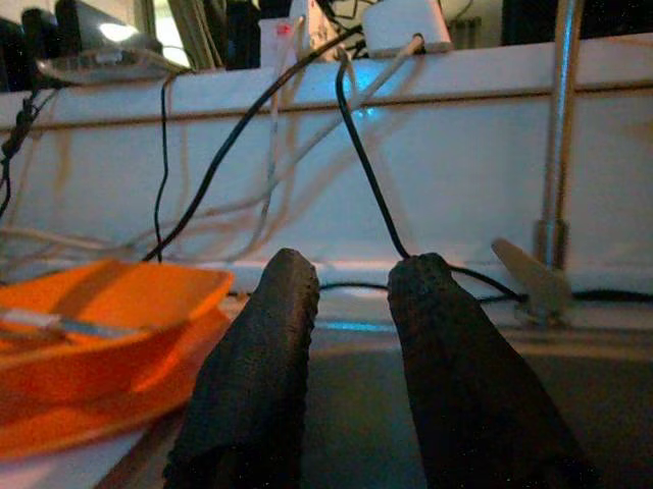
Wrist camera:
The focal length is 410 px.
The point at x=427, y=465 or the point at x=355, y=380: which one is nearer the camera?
The point at x=427, y=465
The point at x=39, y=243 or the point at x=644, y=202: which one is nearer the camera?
The point at x=644, y=202
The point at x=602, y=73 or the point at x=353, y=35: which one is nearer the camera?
The point at x=602, y=73
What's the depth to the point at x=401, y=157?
Approx. 40.4 centimeters
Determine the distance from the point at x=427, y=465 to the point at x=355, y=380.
Approx. 27.7 centimeters
